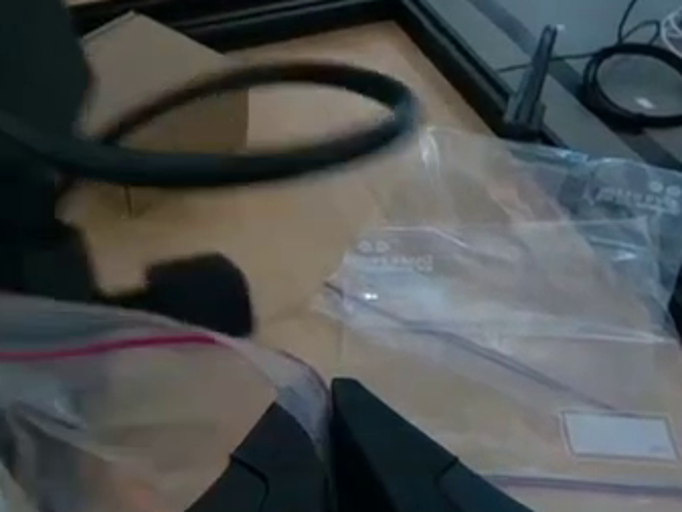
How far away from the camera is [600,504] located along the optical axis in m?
0.30

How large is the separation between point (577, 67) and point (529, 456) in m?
1.76

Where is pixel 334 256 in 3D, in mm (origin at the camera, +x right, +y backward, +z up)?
(-4, -383, 0)

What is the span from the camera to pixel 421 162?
0.44 m

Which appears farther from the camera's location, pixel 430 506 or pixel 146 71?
pixel 146 71

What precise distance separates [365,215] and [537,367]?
13.2 cm

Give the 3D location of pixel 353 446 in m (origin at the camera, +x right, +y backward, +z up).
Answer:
(0.001, -0.078, -0.023)

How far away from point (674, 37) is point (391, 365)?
1.97m

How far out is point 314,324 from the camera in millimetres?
349

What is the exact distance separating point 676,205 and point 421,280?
14.7 centimetres

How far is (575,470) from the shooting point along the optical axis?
1.016ft

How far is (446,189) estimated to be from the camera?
41.9cm

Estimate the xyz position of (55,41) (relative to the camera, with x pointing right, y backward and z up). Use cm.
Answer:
(-7.0, -15.7, 5.3)

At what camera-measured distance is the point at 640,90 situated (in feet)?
5.92

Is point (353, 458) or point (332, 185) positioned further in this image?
point (332, 185)

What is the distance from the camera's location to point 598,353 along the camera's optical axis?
1.147ft

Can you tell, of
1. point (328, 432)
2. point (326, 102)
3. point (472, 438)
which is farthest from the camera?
point (326, 102)

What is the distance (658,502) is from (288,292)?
0.20m

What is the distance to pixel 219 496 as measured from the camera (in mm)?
64

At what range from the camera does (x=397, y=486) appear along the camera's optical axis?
0.221ft

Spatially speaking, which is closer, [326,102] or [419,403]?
[419,403]

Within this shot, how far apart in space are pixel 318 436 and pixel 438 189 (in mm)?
350

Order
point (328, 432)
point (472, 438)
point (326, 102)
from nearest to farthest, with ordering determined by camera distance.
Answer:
point (328, 432)
point (472, 438)
point (326, 102)
